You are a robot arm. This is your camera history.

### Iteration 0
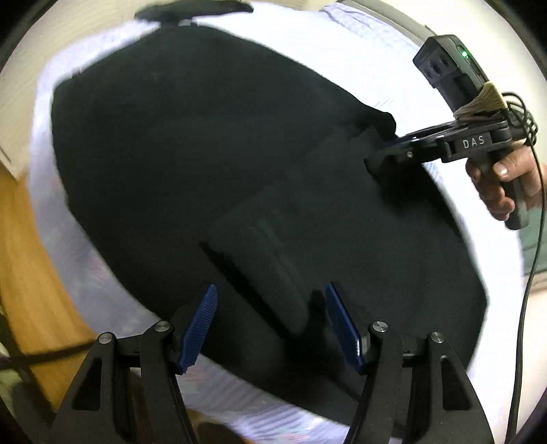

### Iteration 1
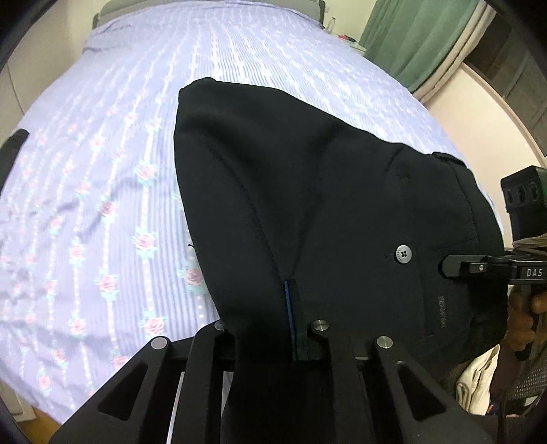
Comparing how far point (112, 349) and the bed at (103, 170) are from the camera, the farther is the bed at (103, 170).
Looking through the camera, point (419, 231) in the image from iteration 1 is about 17.5 cm away.
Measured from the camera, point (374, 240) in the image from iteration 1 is 16.9 cm away.
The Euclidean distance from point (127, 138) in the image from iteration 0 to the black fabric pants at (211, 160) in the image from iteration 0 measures 7.1 cm.
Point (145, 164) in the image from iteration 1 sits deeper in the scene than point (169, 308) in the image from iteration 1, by 5.7 cm.
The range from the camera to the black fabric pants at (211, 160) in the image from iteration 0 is 13.1 cm.
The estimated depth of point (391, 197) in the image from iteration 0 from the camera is 16.5 cm.
